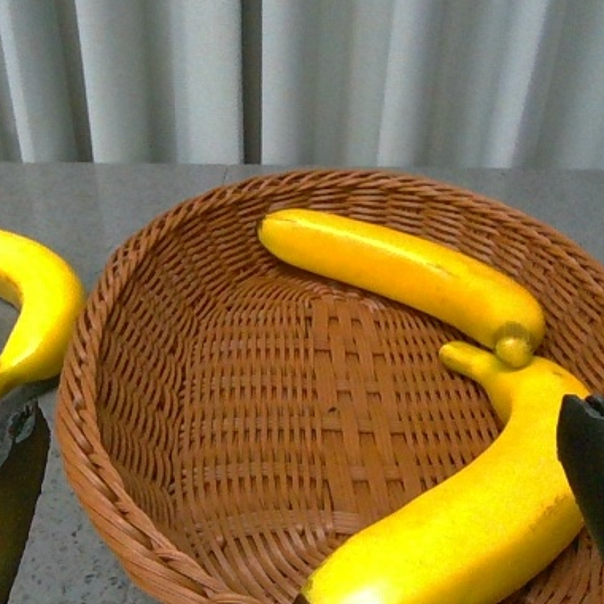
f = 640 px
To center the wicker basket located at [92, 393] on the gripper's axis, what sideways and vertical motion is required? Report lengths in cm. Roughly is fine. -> Left by 6 centimeters / down by 9 centimeters.
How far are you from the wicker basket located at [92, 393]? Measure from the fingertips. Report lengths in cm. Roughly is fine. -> 16 centimeters.
